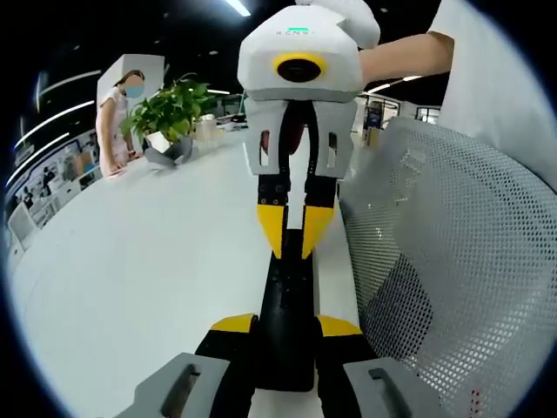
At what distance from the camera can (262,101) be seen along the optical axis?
113mm

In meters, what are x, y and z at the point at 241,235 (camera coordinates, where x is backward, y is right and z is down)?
(-0.209, -0.054, 0.012)

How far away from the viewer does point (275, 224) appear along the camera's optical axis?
0.140m

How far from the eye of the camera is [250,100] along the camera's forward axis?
112mm

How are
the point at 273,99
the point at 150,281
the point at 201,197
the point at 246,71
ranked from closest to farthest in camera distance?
1. the point at 246,71
2. the point at 273,99
3. the point at 150,281
4. the point at 201,197

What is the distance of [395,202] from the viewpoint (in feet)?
0.555

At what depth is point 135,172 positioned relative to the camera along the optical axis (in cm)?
49.3

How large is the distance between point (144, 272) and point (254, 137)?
179 mm

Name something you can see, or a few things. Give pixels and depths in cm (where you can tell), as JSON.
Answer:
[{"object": "slim black remote", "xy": [290, 296], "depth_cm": 12.6}, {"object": "bare forearm", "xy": [409, 57]}, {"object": "white table", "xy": [148, 261], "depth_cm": 16.5}, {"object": "grey chair", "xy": [452, 244]}, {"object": "standing person", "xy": [113, 122]}, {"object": "potted plant", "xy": [170, 113], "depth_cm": 42.4}]

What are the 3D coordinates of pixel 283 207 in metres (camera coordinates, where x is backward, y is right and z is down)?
(-0.136, -0.004, -0.013)

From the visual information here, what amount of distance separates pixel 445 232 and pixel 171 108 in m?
0.699

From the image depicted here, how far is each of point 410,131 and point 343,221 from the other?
5.82 inches

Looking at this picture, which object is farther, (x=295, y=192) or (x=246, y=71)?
(x=295, y=192)

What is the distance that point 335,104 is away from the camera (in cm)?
11.0

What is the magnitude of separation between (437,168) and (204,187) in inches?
14.34

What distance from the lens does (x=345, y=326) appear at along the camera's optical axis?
0.086 meters

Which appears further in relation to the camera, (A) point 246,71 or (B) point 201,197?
(B) point 201,197

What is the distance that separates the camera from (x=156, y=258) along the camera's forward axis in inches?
6.72
